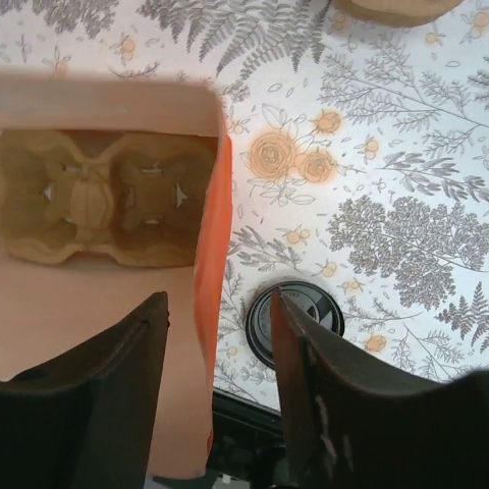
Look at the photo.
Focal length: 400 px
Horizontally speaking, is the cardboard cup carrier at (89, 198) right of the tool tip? nope
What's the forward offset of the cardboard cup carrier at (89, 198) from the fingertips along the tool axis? 137 millimetres
